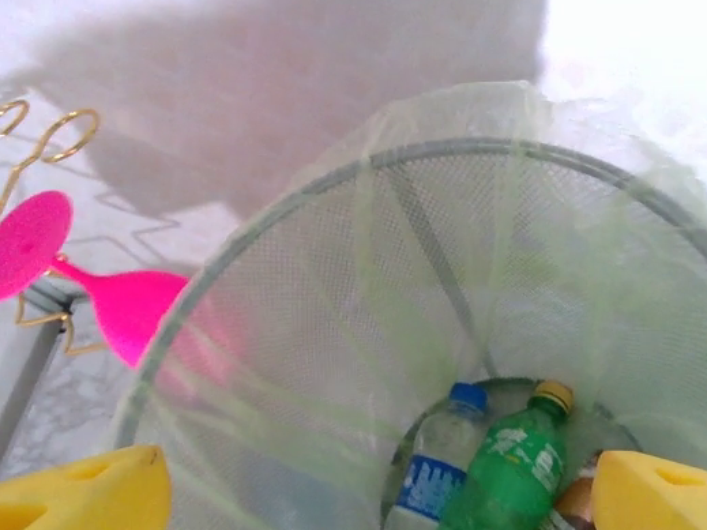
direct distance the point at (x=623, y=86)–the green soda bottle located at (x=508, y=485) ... 294 millimetres
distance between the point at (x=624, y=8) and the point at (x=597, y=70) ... 46 millimetres
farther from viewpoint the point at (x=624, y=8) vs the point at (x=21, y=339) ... The point at (x=21, y=339)
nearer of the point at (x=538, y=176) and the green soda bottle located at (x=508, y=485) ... The point at (x=538, y=176)
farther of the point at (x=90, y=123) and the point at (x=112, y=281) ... The point at (x=90, y=123)
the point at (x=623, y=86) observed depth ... 378 millimetres
